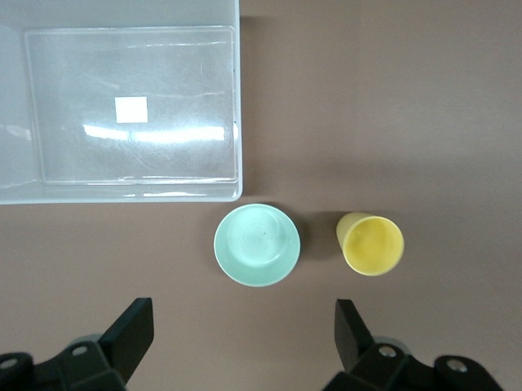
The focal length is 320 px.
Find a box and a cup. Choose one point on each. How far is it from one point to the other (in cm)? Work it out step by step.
Box: at (131, 162), depth ≈ 46.1 cm
Cup: at (370, 243), depth ≈ 45.6 cm
Difference across the image ≈ 36.7 cm
Depth difference = 46.1 − 45.6 = 0.5 cm
Distance = √(difference across the image² + depth difference²) = √(36.7² + 0.5²) = 36.7 cm
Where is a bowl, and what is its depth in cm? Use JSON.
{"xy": [256, 244], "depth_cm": 48.0}
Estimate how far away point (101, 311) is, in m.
0.49
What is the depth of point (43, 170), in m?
0.46
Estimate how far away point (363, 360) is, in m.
0.10
